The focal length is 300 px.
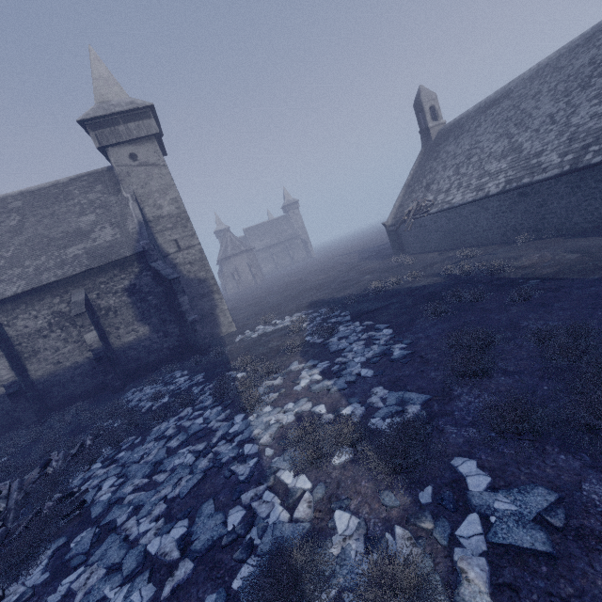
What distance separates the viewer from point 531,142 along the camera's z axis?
52.3 ft

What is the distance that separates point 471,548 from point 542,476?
4.77ft

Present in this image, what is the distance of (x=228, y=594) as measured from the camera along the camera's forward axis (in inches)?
142

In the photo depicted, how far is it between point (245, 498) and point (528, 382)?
5.75 meters

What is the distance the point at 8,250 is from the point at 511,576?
2415 cm

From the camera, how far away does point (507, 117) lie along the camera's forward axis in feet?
61.3

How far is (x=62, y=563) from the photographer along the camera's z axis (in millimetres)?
5637

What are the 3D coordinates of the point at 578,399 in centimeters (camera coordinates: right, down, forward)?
(416, 147, 452)

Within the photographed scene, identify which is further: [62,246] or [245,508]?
[62,246]

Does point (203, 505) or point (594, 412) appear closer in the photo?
point (594, 412)

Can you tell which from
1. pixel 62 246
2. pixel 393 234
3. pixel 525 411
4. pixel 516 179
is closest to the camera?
pixel 525 411

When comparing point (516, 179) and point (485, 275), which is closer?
point (485, 275)

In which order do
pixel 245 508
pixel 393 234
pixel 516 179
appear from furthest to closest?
pixel 393 234, pixel 516 179, pixel 245 508

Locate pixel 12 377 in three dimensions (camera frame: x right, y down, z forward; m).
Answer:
(-14.88, 3.96, 15.53)

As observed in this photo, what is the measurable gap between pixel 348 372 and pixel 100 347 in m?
14.6

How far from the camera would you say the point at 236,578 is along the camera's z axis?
3.73 metres

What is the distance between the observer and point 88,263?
657 inches

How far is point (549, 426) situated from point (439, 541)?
222 cm

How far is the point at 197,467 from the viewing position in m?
6.91

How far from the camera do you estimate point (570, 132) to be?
14055 mm

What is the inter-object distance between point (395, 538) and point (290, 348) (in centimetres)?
846

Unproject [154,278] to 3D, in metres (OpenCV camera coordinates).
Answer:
(-8.66, -1.31, 17.83)

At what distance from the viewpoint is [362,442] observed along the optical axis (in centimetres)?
560
